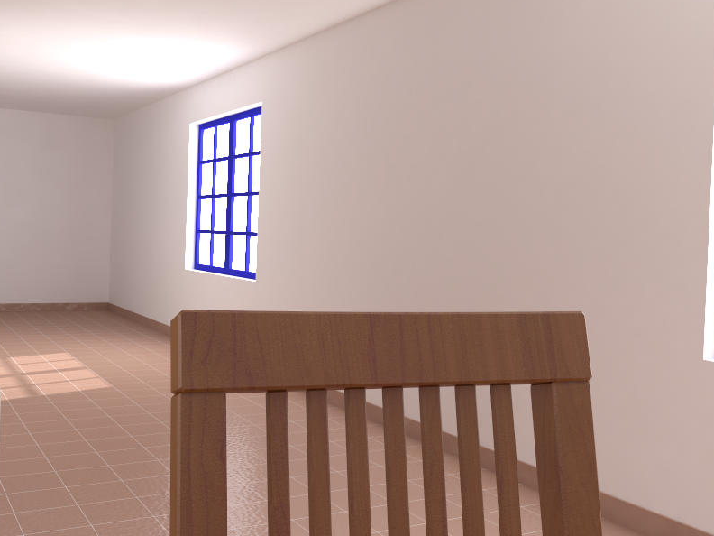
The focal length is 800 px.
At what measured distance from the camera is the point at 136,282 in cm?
929

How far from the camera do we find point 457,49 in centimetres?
418

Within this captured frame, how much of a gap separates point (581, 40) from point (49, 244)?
26.8 feet

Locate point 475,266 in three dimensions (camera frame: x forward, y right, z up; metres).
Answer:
(4.04, 0.59, 0.01)

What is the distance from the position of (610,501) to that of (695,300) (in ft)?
2.98

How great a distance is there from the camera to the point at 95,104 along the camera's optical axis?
9.03m

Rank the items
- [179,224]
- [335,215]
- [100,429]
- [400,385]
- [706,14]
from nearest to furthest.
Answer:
[400,385] → [706,14] → [100,429] → [335,215] → [179,224]

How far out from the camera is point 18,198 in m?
9.75

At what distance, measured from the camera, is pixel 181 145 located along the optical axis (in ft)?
26.1

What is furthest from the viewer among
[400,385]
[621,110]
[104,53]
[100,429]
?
[104,53]

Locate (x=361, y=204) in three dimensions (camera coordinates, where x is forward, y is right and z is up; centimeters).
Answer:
(498, 3, 40)

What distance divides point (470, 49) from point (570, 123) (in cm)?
84

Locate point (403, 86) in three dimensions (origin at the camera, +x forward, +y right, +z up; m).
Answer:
(4.60, 0.27, 1.05)

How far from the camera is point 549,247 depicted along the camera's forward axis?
11.8 ft

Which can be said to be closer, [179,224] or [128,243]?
[179,224]

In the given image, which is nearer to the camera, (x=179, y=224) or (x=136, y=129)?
(x=179, y=224)

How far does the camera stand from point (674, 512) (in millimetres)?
3055

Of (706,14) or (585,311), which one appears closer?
(706,14)

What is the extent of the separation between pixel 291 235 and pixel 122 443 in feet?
7.21

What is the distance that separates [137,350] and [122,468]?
3.59 meters

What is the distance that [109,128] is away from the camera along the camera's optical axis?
405 inches

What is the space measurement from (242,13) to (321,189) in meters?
1.25

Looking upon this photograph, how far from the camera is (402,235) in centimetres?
460
